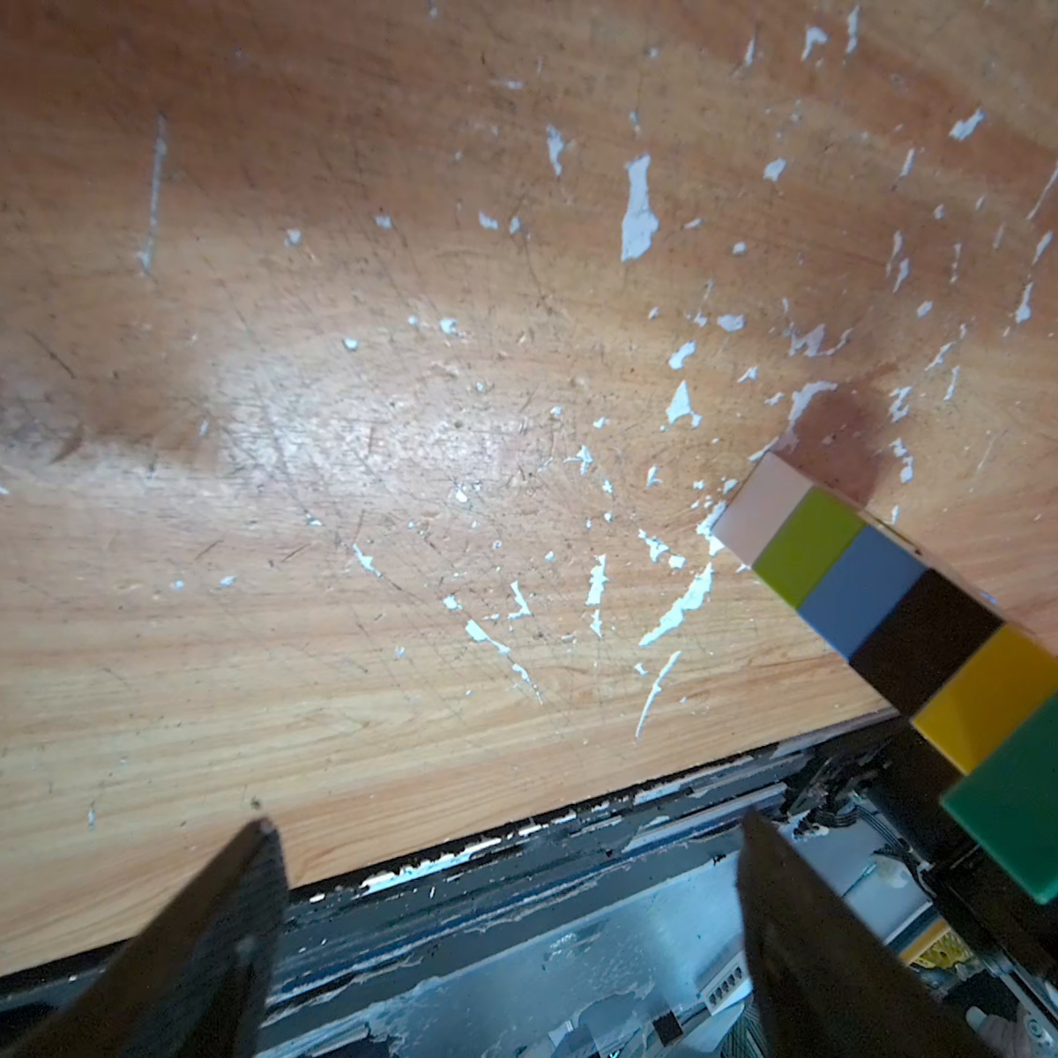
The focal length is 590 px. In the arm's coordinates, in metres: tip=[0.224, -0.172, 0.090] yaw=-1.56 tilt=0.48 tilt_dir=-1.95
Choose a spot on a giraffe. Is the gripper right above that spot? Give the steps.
Giraffe: at (927, 641)
Where the gripper would land: (370, 555)
Gap right in the image ~ 0.121 m
Gap up in the image ~ -0.017 m
Image right, in the arm's axes = (cos(yaw), sin(yaw)) = (cos(-1.56), sin(-1.56)) = (0.011, -1.000)
Image up, in the arm's axes = (-sin(yaw), cos(yaw)) = (1.000, 0.011)
Move = gap right * image right + gap up * image up = 0.121 * (0.011, -1.000) + (-0.017) * (1.000, 0.011) = (-0.016, -0.121) m
Goal = tip + move = (0.224, -0.172) + (-0.016, -0.121) = (0.208, -0.293) m
Distance to move = sqrt((-0.016)**2 + (-0.121)**2) = 0.122 m
Lined up (within 0.02 m)? 0.122 >= 0.02, so no
